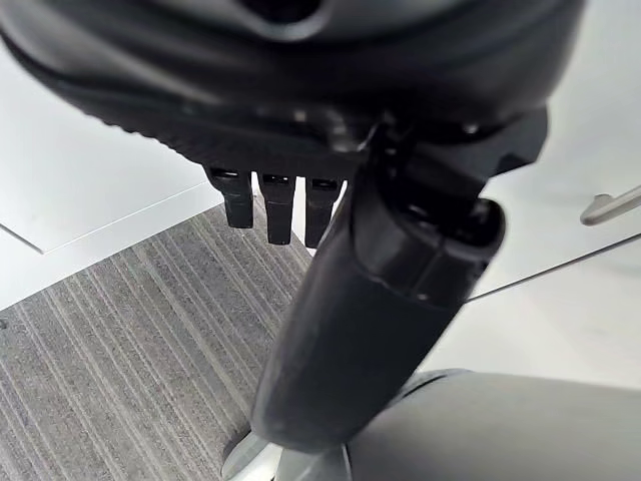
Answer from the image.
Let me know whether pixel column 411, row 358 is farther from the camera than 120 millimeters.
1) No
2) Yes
1
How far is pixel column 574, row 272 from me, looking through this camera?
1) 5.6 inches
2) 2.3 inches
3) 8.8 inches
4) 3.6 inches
3
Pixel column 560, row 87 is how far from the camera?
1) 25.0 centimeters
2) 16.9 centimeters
2
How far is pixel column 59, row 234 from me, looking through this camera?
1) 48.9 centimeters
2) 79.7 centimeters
1
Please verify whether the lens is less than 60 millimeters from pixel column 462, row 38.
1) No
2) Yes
2
